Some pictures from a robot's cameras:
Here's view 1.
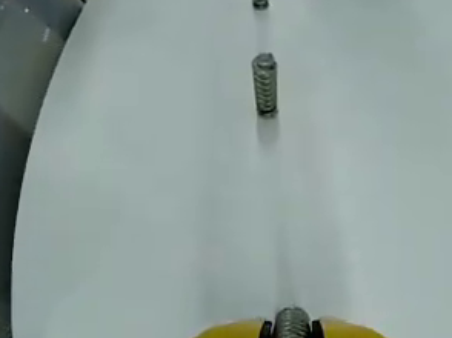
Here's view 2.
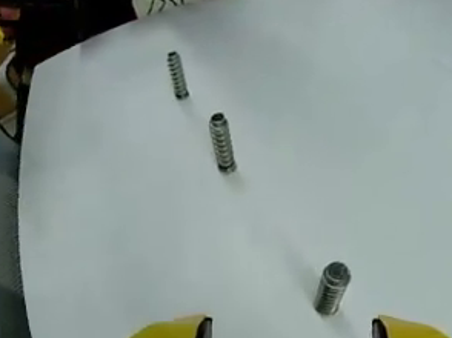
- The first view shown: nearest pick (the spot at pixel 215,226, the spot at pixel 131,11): The spot at pixel 215,226
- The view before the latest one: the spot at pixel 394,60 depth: 249 mm
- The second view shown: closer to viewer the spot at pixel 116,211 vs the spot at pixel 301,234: The spot at pixel 301,234
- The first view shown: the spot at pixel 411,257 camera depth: 180 mm
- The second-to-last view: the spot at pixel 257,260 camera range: 197 mm
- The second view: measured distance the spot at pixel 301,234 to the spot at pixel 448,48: 420 mm
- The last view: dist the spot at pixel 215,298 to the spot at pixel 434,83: 362 mm
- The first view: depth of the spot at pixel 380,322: 167 mm
